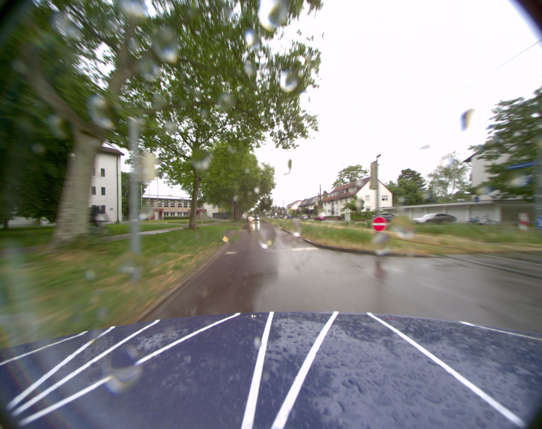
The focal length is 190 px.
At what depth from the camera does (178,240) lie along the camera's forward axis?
10960mm

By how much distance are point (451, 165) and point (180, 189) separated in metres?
53.6

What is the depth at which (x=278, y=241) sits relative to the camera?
12.0 m

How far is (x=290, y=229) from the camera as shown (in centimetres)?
1748

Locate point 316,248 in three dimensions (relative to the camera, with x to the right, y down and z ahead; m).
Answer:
(2.01, 1.47, 8.70)

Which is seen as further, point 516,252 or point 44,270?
point 516,252

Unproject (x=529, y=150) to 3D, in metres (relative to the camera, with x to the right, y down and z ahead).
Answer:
(22.97, -5.84, 16.96)

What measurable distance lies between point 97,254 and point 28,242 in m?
6.27

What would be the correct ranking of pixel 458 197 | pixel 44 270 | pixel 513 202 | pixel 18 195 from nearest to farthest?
pixel 44 270 < pixel 18 195 < pixel 513 202 < pixel 458 197

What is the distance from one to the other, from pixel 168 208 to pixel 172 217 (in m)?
10.7

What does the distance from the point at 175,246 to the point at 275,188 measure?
125 feet

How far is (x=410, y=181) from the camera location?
235 ft

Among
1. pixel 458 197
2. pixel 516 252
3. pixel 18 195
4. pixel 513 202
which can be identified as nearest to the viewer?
pixel 516 252

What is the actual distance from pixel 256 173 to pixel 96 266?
1275 inches

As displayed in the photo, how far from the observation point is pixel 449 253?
721 cm

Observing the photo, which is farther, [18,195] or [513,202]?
[513,202]

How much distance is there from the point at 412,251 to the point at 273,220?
26.7 m

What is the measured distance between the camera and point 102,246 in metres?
6.37

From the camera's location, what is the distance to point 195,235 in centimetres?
1345

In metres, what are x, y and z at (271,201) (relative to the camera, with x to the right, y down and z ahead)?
(-0.05, -3.45, 44.18)

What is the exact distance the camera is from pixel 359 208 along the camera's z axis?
4077 cm

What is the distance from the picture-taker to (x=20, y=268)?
15.0 ft

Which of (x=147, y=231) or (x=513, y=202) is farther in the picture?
(x=513, y=202)
